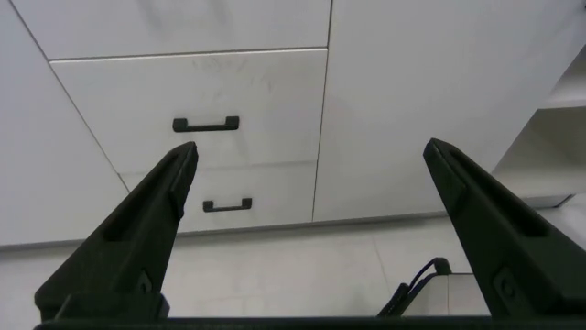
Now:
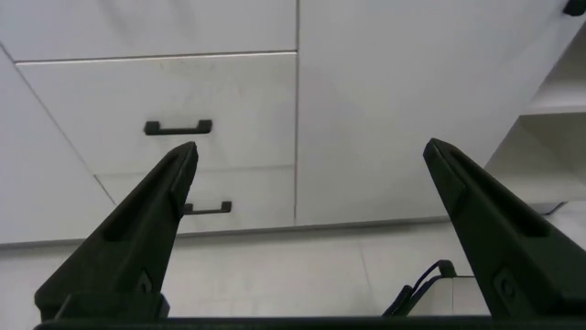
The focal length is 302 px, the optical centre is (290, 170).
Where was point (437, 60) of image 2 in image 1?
[460, 56]
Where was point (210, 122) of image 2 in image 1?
[237, 118]
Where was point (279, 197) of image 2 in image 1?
[299, 193]
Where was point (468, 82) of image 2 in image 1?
[489, 77]
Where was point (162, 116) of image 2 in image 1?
[190, 113]
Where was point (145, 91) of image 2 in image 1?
[175, 88]
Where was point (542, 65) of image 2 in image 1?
[560, 61]
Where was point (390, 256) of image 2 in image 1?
[404, 250]
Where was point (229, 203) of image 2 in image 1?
[249, 200]
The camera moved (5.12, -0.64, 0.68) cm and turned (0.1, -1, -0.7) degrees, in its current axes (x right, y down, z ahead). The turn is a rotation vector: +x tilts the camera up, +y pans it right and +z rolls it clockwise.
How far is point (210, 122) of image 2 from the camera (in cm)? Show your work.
In image 1: (237, 118)
Lens distortion: small
Corrected for the turn = (237, 118) rotated by (-0.1, 1, 0.7) degrees = (243, 118)
Disparity in x = 243 − 210 = 33 px
Pixels from centre = 243 − 290 = -47 px
Depth = (focal length × move right − pixels from centre × move ahead) / disparity = (302 × 5.12 − (-47) × 0.68) / 33 = (1546.24 − (-31.96)) / 33 = 1578.2 / 33 = 47.8 cm
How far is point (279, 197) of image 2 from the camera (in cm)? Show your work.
In image 1: (299, 193)
Lens distortion: small
Corrected for the turn = (299, 193) rotated by (-0.1, 1, 0.7) degrees = (304, 194)
Disparity in x = 304 − 279 = 25 px
Pixels from centre = 304 − 290 = 14 px
Depth = (focal length × move right − pixels from centre × move ahead) / disparity = (302 × 5.12 − 14 × 0.68) / 25 = (1546.24 − 9.52) / 25 = 1536.72 / 25 = 61.5 cm
